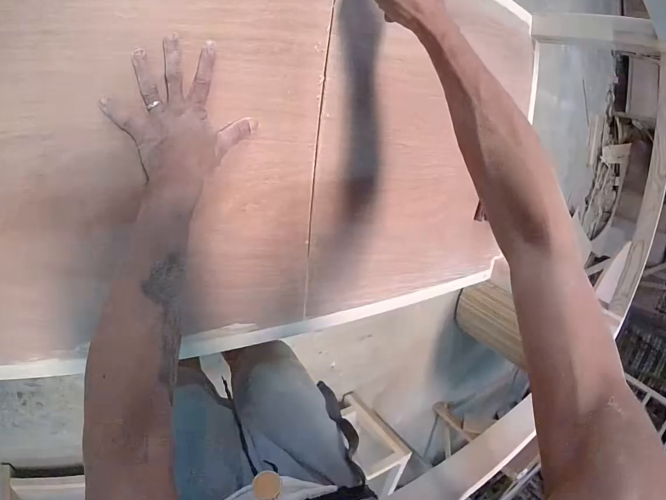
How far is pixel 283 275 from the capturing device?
0.48 m

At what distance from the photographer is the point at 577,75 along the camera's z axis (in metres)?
1.85

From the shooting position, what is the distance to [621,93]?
2110 mm

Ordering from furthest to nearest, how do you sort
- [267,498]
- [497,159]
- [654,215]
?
[654,215]
[267,498]
[497,159]

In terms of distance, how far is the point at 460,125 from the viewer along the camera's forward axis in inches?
11.69

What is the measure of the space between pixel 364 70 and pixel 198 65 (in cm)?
22.8

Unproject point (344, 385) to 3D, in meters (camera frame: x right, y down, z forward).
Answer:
(0.052, 0.641, 1.608)

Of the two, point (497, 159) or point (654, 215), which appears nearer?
point (497, 159)

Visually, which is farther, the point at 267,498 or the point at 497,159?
the point at 267,498

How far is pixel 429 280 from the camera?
25.93 inches

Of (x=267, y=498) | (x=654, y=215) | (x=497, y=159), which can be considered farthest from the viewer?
(x=654, y=215)

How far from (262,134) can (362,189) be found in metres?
0.17

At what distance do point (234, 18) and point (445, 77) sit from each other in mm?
248

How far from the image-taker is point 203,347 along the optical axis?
1.500 feet

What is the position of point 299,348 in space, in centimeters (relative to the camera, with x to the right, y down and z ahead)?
(-13.6, 40.1, 142.5)

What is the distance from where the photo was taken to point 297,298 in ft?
1.68

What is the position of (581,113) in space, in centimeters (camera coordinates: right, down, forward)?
(179.6, -95.7, 197.6)

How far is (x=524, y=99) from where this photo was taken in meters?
0.65

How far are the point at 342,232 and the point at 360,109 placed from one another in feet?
0.58

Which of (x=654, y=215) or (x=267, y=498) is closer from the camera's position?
(x=267, y=498)

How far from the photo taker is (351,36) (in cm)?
40.5

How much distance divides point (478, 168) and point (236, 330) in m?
0.37

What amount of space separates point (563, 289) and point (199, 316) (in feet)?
1.32
